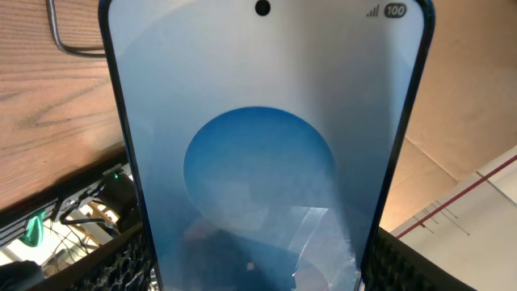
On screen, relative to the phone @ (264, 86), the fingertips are lower.
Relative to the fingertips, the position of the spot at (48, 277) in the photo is lower.
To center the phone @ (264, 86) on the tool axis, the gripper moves 0.2 centimeters right and 5.6 centimeters up.
